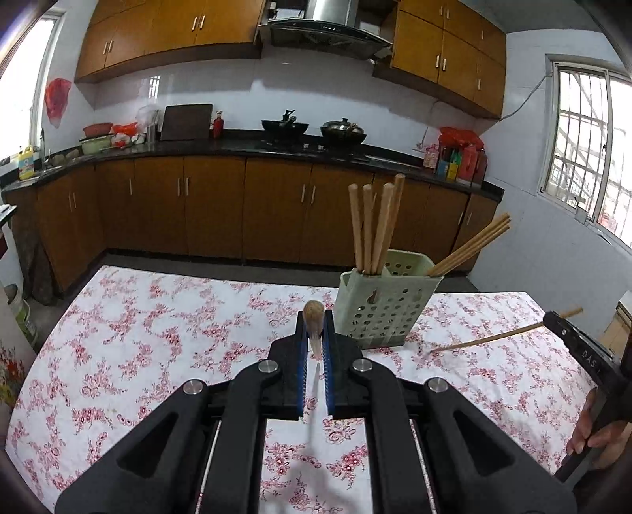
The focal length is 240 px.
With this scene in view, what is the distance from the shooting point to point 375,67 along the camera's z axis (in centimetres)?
140.7

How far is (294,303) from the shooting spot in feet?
1.354

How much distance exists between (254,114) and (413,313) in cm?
178.5

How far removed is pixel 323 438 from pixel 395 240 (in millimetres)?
1521

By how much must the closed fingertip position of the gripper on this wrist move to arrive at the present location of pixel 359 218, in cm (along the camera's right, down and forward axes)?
(3.9, -6.8, 8.0)

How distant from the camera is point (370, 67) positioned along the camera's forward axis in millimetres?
1450

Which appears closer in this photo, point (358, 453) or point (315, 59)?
point (358, 453)

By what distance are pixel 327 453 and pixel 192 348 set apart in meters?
0.222

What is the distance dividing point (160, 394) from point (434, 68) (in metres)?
2.044

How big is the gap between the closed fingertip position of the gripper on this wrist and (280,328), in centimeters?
24.6

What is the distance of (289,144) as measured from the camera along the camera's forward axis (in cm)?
143.2

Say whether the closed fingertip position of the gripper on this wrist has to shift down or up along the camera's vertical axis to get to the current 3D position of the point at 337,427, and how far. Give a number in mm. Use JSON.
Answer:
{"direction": "down", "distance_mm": 163}

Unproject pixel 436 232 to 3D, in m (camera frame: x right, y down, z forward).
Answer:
(0.876, -0.177, 1.601)

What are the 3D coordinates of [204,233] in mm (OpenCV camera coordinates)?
(-700, -145, 1418)

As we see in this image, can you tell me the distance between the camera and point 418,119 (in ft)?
5.538

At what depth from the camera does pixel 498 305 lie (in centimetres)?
50.3

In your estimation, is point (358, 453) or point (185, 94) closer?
point (358, 453)

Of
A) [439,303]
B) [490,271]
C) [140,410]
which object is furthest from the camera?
[490,271]

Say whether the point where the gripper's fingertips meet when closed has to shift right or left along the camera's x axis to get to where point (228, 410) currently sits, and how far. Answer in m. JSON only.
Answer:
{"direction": "left", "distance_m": 0.022}

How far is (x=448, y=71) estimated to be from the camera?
117.9cm

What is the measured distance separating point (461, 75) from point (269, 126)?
1.482m

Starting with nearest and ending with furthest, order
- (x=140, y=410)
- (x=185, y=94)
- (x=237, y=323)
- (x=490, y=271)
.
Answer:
(x=140, y=410) → (x=237, y=323) → (x=185, y=94) → (x=490, y=271)

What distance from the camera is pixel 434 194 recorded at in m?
1.457

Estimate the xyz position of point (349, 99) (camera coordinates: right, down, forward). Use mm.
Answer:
(262, -1211, 1578)

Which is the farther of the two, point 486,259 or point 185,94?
point 486,259

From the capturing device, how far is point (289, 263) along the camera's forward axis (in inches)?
66.49

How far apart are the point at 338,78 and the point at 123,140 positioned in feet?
5.755
